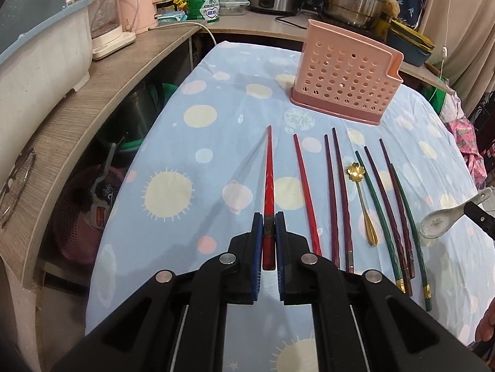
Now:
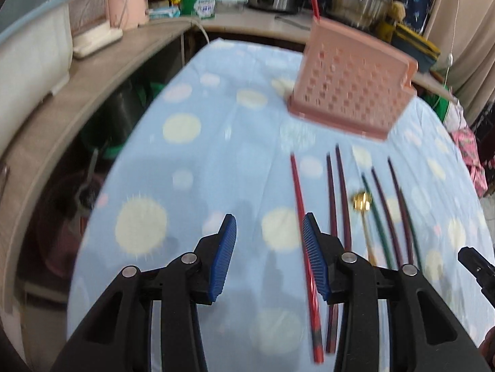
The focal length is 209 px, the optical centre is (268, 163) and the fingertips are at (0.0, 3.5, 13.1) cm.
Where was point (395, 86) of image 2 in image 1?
[382, 76]
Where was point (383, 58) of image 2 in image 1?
[369, 51]
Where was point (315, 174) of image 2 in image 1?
[315, 150]
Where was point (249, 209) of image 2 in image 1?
[260, 177]
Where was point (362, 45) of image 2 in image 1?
[351, 40]
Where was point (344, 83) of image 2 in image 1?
[337, 75]
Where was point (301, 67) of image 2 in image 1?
[300, 63]
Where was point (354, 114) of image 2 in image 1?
[347, 102]
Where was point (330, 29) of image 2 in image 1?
[323, 27]
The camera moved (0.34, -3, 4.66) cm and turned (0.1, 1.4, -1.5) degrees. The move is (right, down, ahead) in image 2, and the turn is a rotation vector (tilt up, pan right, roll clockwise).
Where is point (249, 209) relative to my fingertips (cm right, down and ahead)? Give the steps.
In image 1: (260, 177)
Lens distortion: small
With the camera's turn undone = (260, 177) rotated by (-0.1, -1.4, 1.5) degrees = (255, 177)
Disparity in y = 177 - 209 = -32 px
Pixels from centre = 177 - 163 = 14 px
Depth = (focal length · move down - pixels from centre · move ahead) / disparity = (209 · (-3) - 14 · 4.66) / (-32) = (-627 - 65.24) / (-32) = -692.24 / (-32) = 21.6 cm
Right of the camera = (x - centre x) · depth / focal length = (249 - 268) · 21.6 / 209 = -2.0 cm
Down from the camera = (y - centre y) · depth / focal length = (209 - 163) · 21.6 / 209 = 4.8 cm
From the fingertips = (right, down, depth) - fingertips = (-2.0, 4.8, 21.6) - (0.0, 3.5, 13.1) = (-2.0, 1.3, 8.5) cm
Would closing now pinch that exact spot? no
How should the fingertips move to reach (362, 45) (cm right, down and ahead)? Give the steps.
In image 1: (351, 40)
Lens distortion: significant, but it mostly cancels in the depth
With the camera's turn undone = (351, 40) rotated by (-0.1, -1.4, 1.5) degrees = (348, 44)
Disparity in x = 348 - 362 = -14 px
Pixels from centre = 348 - 268 = 80 px
Depth = (focal length · move right - pixels from centre · move ahead) / disparity = (209 · 0.34 - 80 · 4.66) / (-14) = (71.06 - 372.8) / (-14) = -301.74 / (-14) = 21.6 cm
Right of the camera ≈ 12.1 cm
Down from the camera ≈ -15.2 cm
From the fingertips = (right, down, depth) - fingertips = (12.1, -15.2, 21.6) - (0.0, 3.5, 13.1) = (12.1, -18.7, 8.5) cm
Would closing now pinch that exact spot? no
